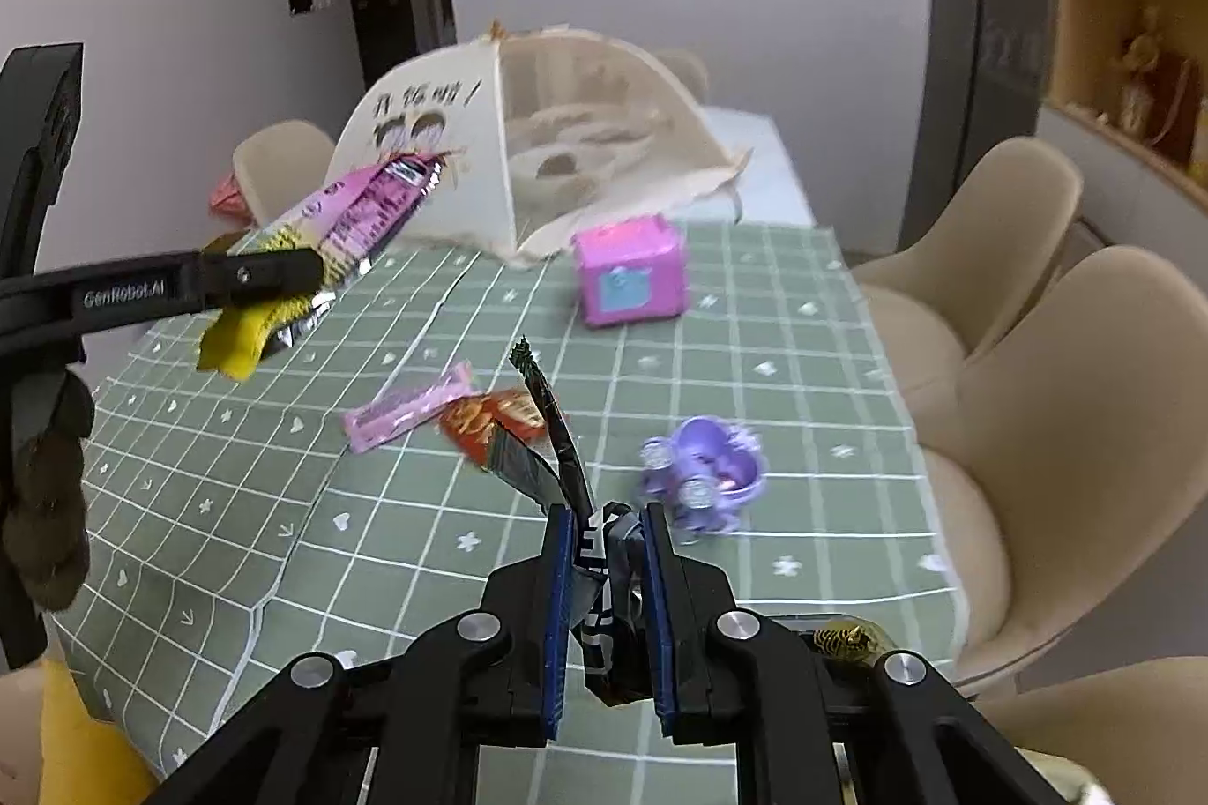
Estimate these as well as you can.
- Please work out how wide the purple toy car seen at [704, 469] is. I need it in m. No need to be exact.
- About 0.08 m, judging by the image.
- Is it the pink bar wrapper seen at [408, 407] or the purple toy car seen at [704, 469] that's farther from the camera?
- I think the pink bar wrapper.
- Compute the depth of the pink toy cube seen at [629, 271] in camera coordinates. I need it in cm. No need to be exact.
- 45 cm, roughly.
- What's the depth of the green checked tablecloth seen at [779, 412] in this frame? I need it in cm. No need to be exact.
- 40 cm from the camera.
